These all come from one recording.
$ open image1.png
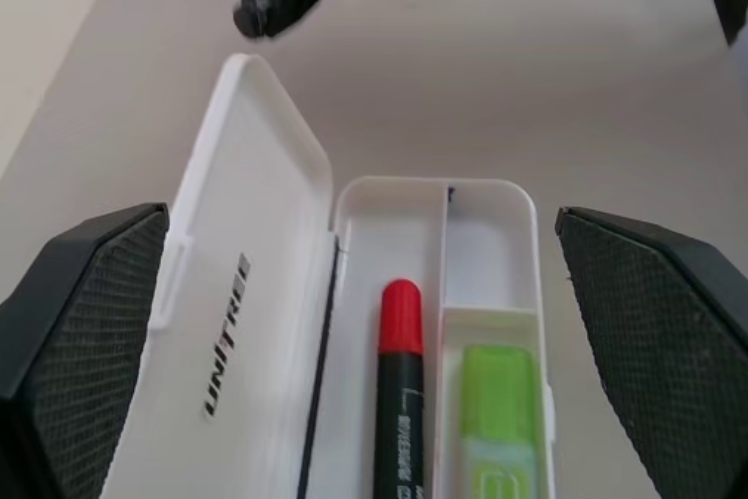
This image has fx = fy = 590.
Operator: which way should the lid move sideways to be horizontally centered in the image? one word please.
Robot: left
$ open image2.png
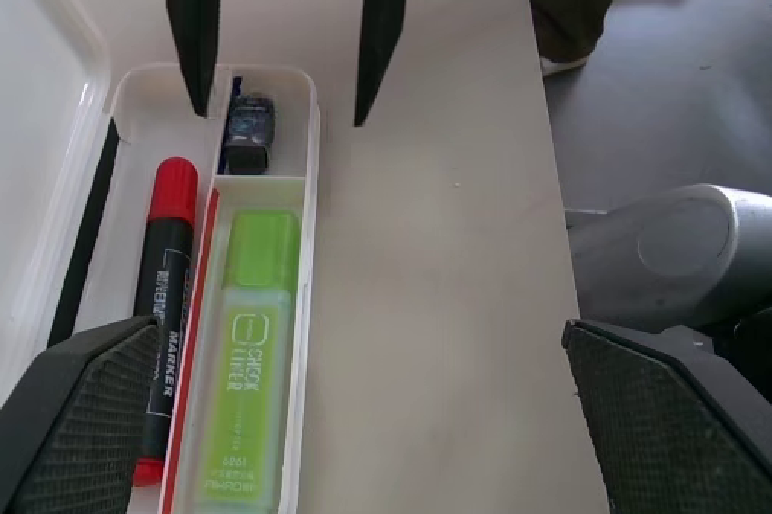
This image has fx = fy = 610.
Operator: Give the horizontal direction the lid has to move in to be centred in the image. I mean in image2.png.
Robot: right
